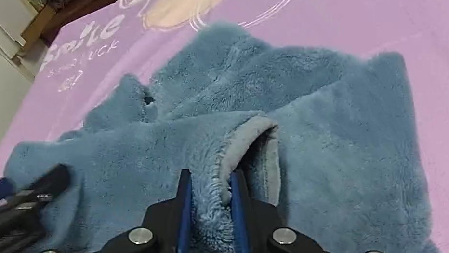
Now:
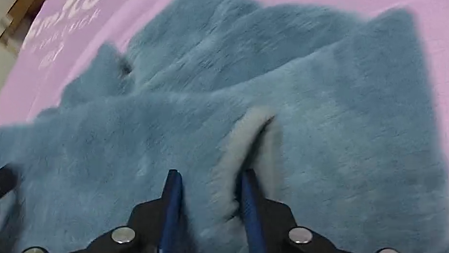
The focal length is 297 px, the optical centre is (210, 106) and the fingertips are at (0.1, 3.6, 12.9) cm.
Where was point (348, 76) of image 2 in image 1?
[343, 111]
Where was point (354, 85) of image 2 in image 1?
[347, 119]
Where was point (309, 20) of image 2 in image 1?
[311, 61]
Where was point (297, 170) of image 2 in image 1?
[298, 189]
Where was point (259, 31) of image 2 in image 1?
[267, 70]
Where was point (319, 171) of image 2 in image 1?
[317, 189]
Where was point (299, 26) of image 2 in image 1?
[302, 66]
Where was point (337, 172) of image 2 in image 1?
[331, 190]
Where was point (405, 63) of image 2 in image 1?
[391, 100]
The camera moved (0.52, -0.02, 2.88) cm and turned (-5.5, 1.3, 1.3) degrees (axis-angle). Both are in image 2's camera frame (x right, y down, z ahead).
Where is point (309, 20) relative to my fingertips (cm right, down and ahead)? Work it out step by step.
In image 1: (311, 61)
Lens distortion: too large to triangulate
Depth ≈ 16.4 cm
Right of the camera ≈ 5.9 cm
Down from the camera ≈ -5.1 cm
From the fingertips = (right, down, depth) - fingertips = (5.9, -5.1, 16.4) - (0.1, 3.6, 12.9) = (5.8, -8.7, 3.5) cm
Between the fingers? no
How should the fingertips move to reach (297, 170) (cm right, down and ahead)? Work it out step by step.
In image 1: (298, 189)
Lens distortion: too large to triangulate
Depth ≈ 12.3 cm
Right of the camera ≈ 3.8 cm
Down from the camera ≈ 2.8 cm
From the fingertips = (right, down, depth) - fingertips = (3.8, 2.8, 12.3) - (0.1, 3.6, 12.9) = (3.7, -0.8, -0.6) cm
Between the fingers? maybe
